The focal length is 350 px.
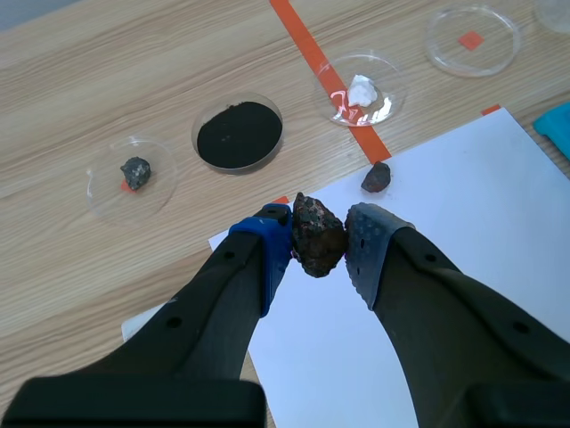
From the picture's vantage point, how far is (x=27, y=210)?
0.338 metres

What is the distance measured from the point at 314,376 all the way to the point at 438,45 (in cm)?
34.1

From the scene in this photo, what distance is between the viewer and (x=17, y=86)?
406 mm

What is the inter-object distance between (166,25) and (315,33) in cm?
18.2

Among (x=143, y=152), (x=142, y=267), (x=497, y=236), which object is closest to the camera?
(x=497, y=236)

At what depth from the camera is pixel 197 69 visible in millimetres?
384

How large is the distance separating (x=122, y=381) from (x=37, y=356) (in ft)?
0.996

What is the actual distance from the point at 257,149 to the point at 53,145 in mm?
221

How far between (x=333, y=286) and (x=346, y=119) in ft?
0.530

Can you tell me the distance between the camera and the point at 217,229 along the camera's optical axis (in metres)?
0.307

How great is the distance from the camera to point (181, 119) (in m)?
0.360

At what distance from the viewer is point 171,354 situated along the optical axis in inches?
2.73

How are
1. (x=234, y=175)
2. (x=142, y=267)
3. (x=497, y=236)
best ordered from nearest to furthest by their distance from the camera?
(x=497, y=236) → (x=142, y=267) → (x=234, y=175)

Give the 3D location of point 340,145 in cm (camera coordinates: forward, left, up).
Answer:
(32.6, -4.9, 7.0)

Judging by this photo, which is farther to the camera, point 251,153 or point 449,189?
point 251,153

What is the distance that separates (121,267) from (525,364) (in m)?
0.306

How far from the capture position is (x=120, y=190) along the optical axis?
33.4 centimetres

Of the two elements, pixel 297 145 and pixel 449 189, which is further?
pixel 297 145

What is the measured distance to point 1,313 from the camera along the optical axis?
0.985ft

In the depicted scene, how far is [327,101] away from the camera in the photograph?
347 millimetres

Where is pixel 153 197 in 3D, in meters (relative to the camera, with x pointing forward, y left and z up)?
(0.327, 0.126, 0.022)

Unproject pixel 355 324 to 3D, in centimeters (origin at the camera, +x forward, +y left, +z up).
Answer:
(26.4, -5.1, -7.8)
